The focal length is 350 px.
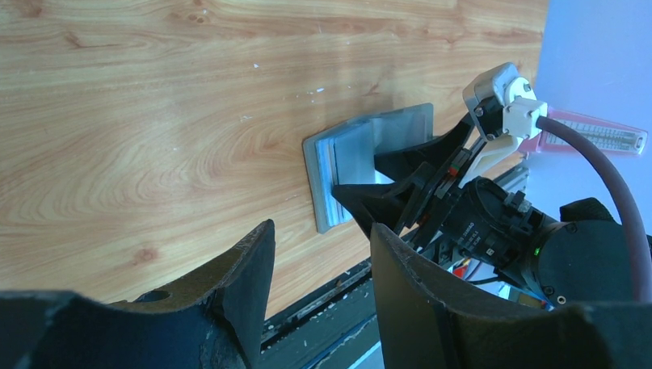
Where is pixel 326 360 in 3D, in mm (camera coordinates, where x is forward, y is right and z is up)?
(422, 0, -214)

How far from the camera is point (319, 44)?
0.307 meters

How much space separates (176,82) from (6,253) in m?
0.138

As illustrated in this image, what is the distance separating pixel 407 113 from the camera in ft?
1.179

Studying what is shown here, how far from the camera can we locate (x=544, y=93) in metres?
0.732

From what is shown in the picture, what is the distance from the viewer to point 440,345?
61mm

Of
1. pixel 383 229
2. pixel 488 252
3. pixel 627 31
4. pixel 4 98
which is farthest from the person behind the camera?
pixel 627 31

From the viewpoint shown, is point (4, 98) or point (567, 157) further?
point (567, 157)

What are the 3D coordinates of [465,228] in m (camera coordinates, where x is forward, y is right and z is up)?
(0.270, 0.108, -0.034)

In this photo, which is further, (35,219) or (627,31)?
(627,31)

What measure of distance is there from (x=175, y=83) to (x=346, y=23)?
169mm

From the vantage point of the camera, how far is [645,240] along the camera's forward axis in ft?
0.584

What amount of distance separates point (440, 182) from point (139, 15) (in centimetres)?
22.5

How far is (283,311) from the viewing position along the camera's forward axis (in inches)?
14.16

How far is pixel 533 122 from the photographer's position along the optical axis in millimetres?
220

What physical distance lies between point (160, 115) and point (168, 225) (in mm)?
79

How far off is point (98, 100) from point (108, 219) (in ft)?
0.246

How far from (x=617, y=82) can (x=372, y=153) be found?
589 mm

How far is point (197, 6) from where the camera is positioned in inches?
9.04

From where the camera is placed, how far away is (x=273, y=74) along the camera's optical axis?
0.282m

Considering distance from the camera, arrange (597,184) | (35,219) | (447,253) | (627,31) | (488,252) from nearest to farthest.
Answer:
(35,219) → (488,252) → (447,253) → (627,31) → (597,184)

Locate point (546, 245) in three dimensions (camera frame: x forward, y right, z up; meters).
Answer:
(0.210, 0.134, -0.037)

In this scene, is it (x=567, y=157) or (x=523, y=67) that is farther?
(x=567, y=157)
